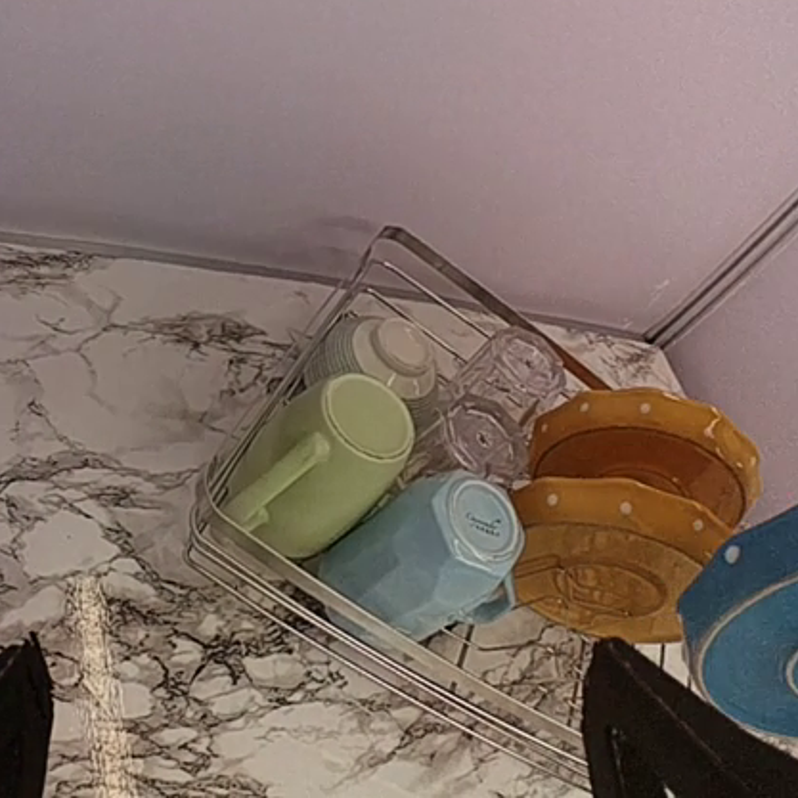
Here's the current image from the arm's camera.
Operator: What camera-frame translation would place the light blue mug at pixel (429, 554) exactly where the rack at pixel (316, 617) is (left/right, up/down, forward/back)? Roughly is fine.
Robot: left: 5 centimetres; down: 6 centimetres; forward: 6 centimetres
Operator: Which object is closer to the gripper's fingertips, the pale green bowl at pixel (381, 349) or the pale green cup at pixel (335, 460)?
Robot: the pale green cup
